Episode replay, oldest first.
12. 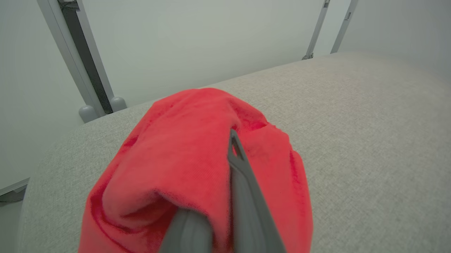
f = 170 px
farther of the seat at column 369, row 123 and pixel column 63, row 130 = pixel column 63, row 130
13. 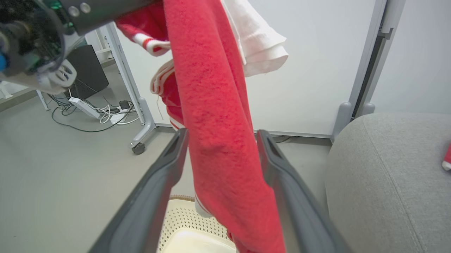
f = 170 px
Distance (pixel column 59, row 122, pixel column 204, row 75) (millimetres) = 1745
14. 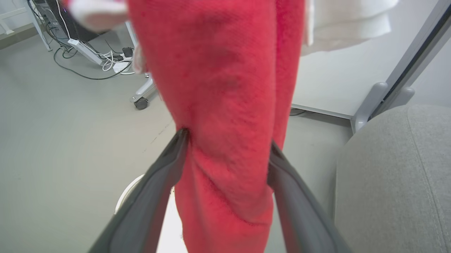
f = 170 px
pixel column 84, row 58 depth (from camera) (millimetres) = 1269
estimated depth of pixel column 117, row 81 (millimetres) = 1034
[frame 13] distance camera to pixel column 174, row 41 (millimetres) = 107
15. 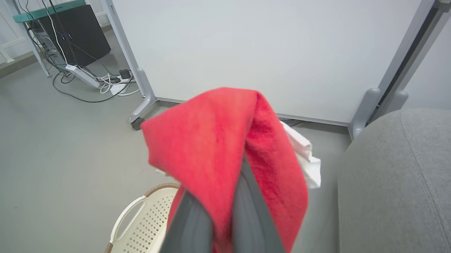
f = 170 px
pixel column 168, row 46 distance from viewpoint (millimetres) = 687
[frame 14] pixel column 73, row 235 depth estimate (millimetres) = 479
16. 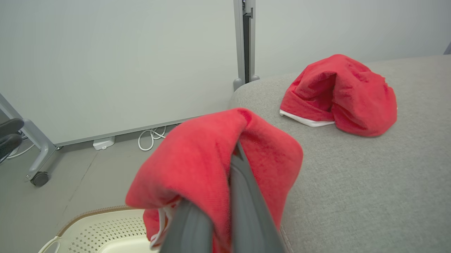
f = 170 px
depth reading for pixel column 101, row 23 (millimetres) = 548
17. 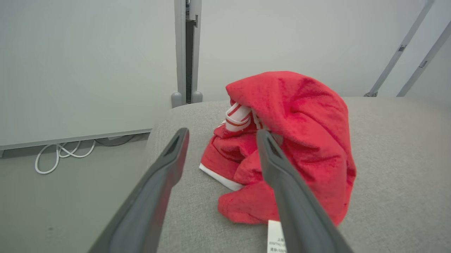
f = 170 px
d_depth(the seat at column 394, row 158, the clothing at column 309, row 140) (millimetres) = 141
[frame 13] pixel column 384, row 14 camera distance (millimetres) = 480
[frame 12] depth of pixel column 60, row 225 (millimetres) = 142
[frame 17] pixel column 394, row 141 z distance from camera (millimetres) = 330
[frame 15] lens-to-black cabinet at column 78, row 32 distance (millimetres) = 1460
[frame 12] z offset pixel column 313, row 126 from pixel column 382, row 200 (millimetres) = 80
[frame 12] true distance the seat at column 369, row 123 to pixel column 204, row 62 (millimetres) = 523
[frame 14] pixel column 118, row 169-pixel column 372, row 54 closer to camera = pixel column 372, row 54
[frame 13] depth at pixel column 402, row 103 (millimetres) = 594
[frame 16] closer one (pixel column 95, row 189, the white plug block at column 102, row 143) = pixel column 95, row 189
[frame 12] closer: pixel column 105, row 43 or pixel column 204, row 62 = pixel column 105, row 43
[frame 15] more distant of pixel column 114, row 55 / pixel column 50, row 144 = pixel column 114, row 55
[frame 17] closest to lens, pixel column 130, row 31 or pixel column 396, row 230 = pixel column 396, row 230
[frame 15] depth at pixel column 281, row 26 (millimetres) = 511
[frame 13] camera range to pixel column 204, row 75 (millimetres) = 112
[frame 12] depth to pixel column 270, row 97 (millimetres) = 294
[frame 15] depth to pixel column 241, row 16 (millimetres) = 530
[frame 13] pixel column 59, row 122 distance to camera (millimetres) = 1298
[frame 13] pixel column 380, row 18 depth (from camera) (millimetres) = 485
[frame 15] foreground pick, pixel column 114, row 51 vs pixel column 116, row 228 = pixel column 116, row 228
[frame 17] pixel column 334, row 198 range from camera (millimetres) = 150
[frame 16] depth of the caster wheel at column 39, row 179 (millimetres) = 694
